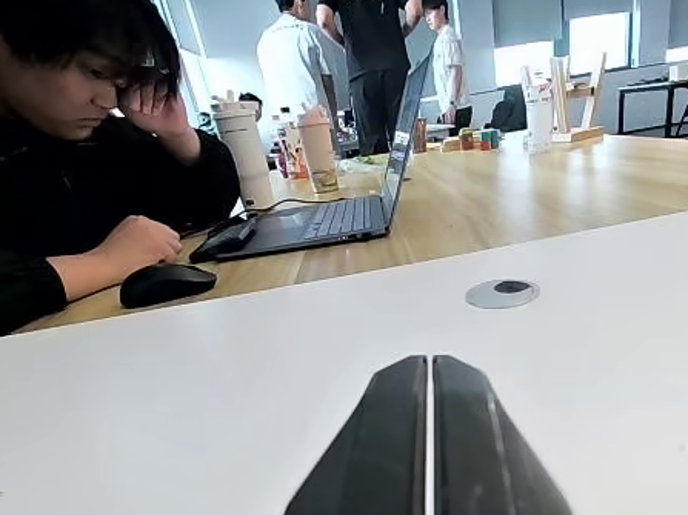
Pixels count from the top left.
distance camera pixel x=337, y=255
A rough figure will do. 23 inches
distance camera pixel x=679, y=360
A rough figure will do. 9 inches
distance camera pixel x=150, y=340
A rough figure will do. 16 inches
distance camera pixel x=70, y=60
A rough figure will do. 24 inches
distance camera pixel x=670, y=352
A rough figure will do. 9 inches
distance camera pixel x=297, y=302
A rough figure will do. 17 inches
